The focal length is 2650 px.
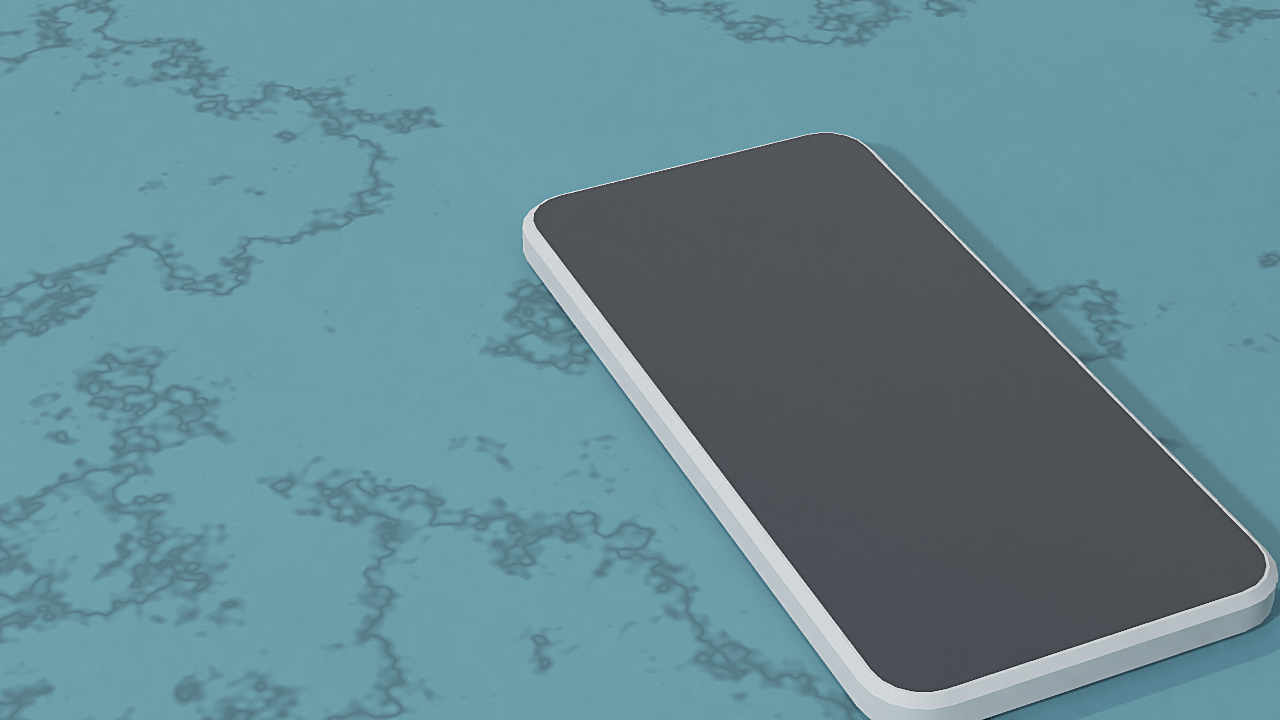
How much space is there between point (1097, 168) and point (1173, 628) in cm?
14.0

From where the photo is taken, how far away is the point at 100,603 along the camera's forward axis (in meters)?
0.412

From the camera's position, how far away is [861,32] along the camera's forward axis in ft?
1.823

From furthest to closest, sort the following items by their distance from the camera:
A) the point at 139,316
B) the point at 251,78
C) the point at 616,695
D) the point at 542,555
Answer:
the point at 251,78, the point at 139,316, the point at 542,555, the point at 616,695

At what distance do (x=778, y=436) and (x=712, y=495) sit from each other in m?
0.016

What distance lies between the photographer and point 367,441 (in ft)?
1.458

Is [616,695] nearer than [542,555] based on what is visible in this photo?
Yes

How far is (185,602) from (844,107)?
186 mm

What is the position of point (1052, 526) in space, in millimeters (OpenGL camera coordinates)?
(64, -26, -413)

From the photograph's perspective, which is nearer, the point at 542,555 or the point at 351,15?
the point at 542,555

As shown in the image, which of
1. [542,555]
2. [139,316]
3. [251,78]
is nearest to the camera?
[542,555]

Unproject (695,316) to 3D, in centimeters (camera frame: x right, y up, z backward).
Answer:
(1.0, 0.8, -45.9)

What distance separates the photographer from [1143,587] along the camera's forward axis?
40.2cm

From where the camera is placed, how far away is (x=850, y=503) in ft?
1.372

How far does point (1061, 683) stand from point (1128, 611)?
16 mm

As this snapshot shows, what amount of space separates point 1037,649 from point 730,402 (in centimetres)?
7.4

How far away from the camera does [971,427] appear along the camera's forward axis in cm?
43.4

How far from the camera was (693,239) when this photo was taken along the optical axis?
47.8cm

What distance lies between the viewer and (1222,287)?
1.575ft

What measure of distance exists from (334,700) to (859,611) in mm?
80

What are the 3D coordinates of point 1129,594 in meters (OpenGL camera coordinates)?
(0.074, -0.035, -0.401)

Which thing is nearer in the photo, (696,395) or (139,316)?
(696,395)

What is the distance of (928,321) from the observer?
458 mm
